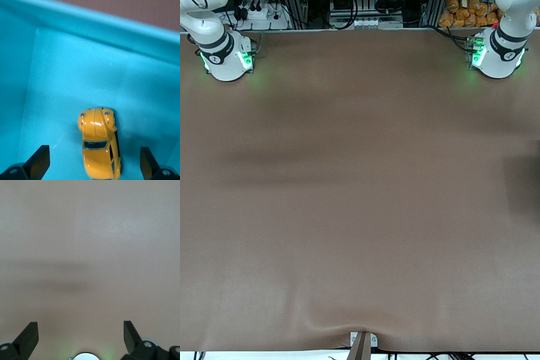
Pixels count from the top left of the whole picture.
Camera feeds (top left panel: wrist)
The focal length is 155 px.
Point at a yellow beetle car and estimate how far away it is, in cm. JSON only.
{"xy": [99, 149], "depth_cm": 18.3}
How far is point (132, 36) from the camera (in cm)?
11.4
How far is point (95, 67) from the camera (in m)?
0.198
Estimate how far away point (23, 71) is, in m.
0.204
